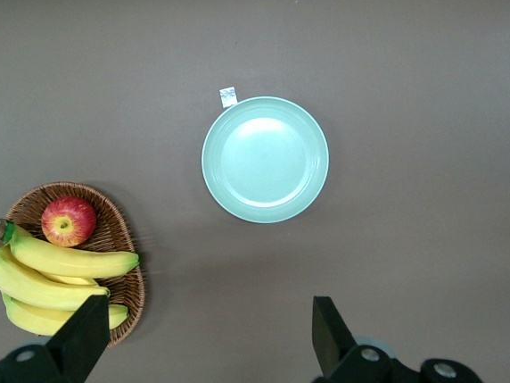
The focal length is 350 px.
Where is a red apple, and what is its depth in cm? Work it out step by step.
Location: (69, 217)
Endpoints: (68, 196), (68, 246)
Size in the image = 246 - 196 = 50 px
Actual size ≈ 7.3 cm
Distance from the camera = focal length · actual size / size in the image = 350 · 7.3 / 50 = 51.1 cm
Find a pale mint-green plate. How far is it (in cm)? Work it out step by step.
Location: (265, 148)
Endpoints: (201, 159), (328, 159)
Size in the image = 328 - 201 = 127 px
Actual size ≈ 19.7 cm
Distance from the camera = focal length · actual size / size in the image = 350 · 19.7 / 127 = 54.3 cm
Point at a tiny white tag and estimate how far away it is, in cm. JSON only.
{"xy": [227, 95], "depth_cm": 55.3}
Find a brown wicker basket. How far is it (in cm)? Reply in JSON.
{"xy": [111, 236], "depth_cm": 55.4}
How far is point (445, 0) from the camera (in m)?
0.545
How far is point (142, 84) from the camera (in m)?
0.551
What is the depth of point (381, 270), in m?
0.569
